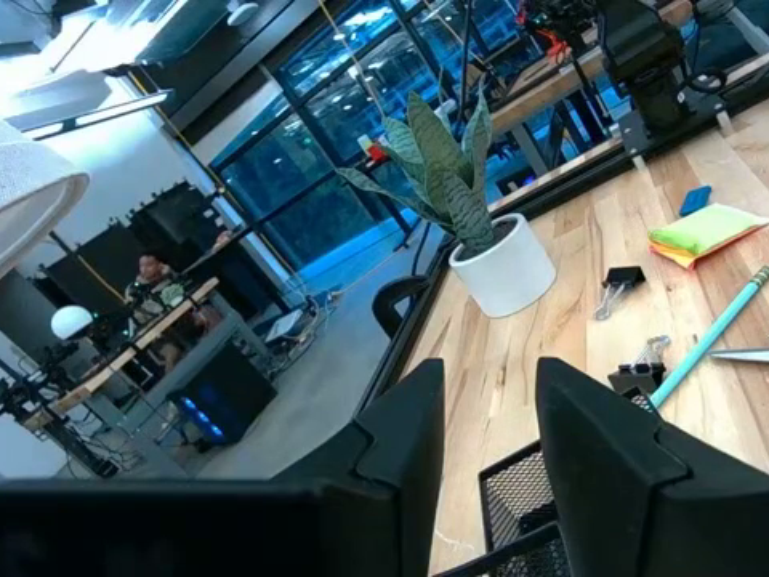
Should you shift left or right to be lined up with the thin teal pen seen at x=753, y=286? right
How far ahead of your fingertips is the thin teal pen seen at x=753, y=286, counting only the way the gripper faces? 24.8 centimeters
